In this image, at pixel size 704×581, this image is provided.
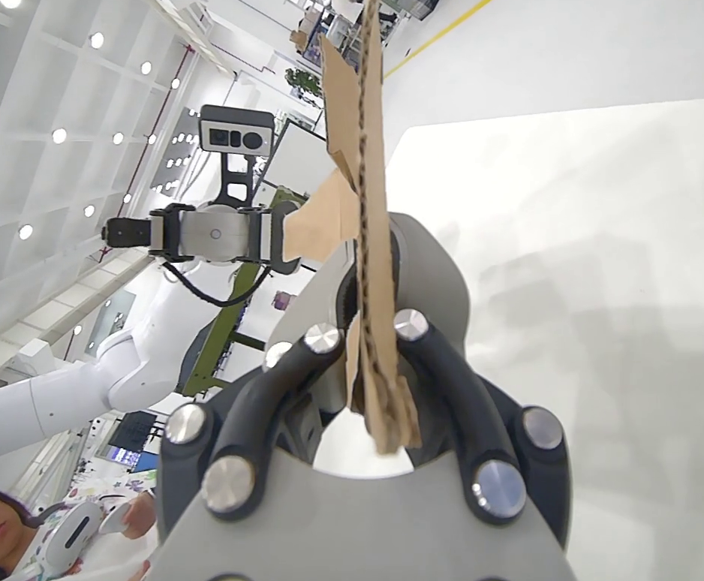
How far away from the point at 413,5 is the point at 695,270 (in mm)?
2786

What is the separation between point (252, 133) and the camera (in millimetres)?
316

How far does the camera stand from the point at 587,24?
85.5 centimetres

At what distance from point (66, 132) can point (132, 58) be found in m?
1.394

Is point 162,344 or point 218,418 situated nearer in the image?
point 218,418

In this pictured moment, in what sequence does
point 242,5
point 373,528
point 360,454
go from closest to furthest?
1. point 373,528
2. point 360,454
3. point 242,5

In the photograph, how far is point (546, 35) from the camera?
3.301 ft

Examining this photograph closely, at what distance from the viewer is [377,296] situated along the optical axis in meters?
0.087

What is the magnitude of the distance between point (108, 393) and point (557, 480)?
64.9 centimetres

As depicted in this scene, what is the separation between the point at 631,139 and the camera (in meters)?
0.202

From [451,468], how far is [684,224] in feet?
0.635

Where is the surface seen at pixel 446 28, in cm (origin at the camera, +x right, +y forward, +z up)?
(52.8, 178.2, 149.2)

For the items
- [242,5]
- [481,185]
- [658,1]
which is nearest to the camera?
[481,185]

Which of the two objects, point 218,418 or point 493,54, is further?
point 493,54

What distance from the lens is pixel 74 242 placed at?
5898 millimetres

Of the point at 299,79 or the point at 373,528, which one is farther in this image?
the point at 299,79

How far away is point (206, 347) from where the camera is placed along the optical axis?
1110 mm

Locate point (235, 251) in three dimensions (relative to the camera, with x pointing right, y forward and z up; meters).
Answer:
(-0.101, 0.318, 0.035)

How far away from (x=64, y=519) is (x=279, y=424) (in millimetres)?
1122

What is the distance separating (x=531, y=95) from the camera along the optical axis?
3.301 ft

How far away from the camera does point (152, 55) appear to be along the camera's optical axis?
5.081m

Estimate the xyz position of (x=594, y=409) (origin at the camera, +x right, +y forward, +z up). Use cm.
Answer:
(13.0, 18.9, -6.5)
